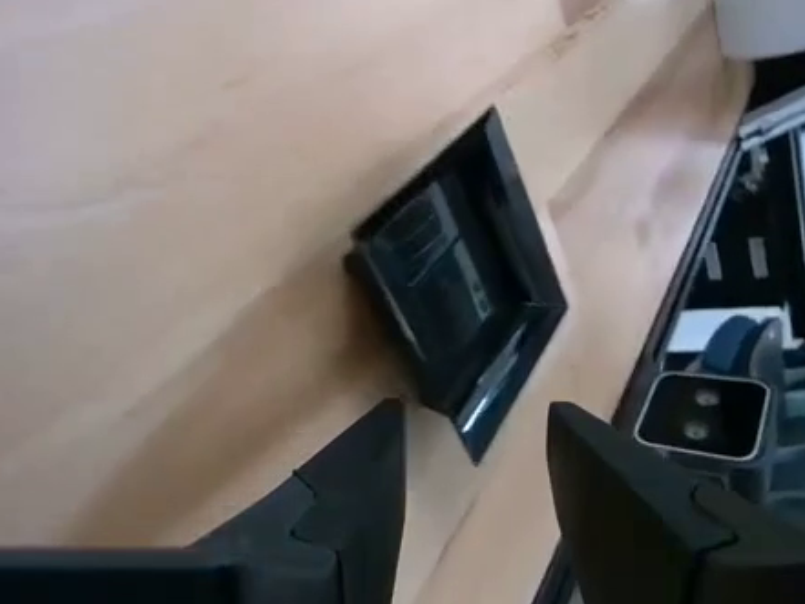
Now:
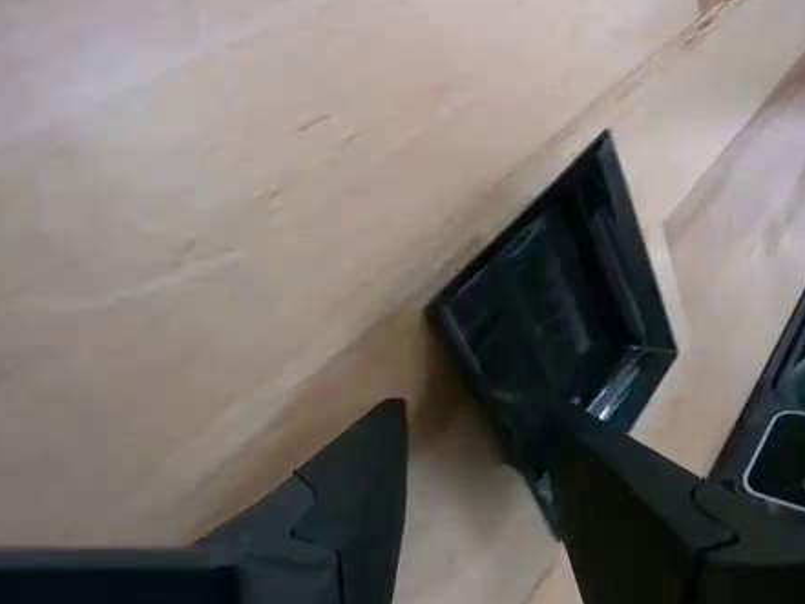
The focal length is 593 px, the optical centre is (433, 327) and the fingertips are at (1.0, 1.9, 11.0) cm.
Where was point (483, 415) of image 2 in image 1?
[403, 360]
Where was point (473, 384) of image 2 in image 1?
[395, 329]
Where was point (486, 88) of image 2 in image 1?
[385, 65]
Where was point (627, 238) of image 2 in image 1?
[516, 203]
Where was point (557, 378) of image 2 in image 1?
[465, 326]
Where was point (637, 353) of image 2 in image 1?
[532, 310]
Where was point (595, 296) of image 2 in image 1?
[494, 254]
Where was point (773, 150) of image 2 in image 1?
[629, 162]
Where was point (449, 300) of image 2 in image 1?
[367, 248]
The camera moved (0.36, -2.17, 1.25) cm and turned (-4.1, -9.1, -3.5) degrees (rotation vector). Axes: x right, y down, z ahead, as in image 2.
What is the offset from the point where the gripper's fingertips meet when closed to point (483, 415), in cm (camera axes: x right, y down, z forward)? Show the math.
Same point in image 1: (403, 360)
Lens distortion: small
With the camera's turn undone = (403, 360) rotated by (4.1, 9.1, 3.5) degrees = (497, 319)
Parallax in y = 319 − 415 = -96 px
Pixels from centre = 319 − 327 = -8 px
Depth = (focal length × move down − pixels from centre × move ahead) ÷ parallax = (593 × (-2.17) − (-8) × 1.25) ÷ (-96) = (-1286.81 − (-10)) ÷ (-96) = -1276.81 ÷ (-96) = 13.3 cm
Right of the camera = (x − centre x) × depth ÷ focal length = (483 − 433) × 13.3 ÷ 593 = 1.1 cm
Down from the camera = (y − centre y) × depth ÷ focal length = (415 − 327) × 13.3 ÷ 593 = 2.0 cm
Offset = (right, down, depth) − fingertips = (1.1, 2.0, 13.3) − (1.0, 1.9, 11.0) = (0.1, 0.1, 2.3) cm
Between the fingers? no
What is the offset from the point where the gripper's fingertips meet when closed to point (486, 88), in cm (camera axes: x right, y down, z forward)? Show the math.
Same point in image 1: (385, 65)
Lens distortion: small
With the camera's turn undone = (385, 65) rotated by (4.1, 9.1, 3.5) degrees = (497, 12)
Parallax in y = 12 − 88 = -76 px
Pixels from centre = 12 − 327 = -315 px
Depth = (focal length × move down − pixels from centre × move ahead) ÷ parallax = (593 × (-2.17) − (-315) × 1.25) ÷ (-76) = (-1286.81 − (-393.75)) ÷ (-76) = -893.06 ÷ (-76) = 11.8 cm
Right of the camera = (x − centre x) × depth ÷ focal length = (486 − 433) × 11.8 ÷ 593 = 1.1 cm
Down from the camera = (y − centre y) × depth ÷ focal length = (88 − 327) × 11.8 ÷ 593 = -4.8 cm
Offset = (right, down, depth) − fingertips = (1.1, -4.8, 11.8) − (1.0, 1.9, 11.0) = (0.1, -6.7, 0.8) cm
Between the fingers? no
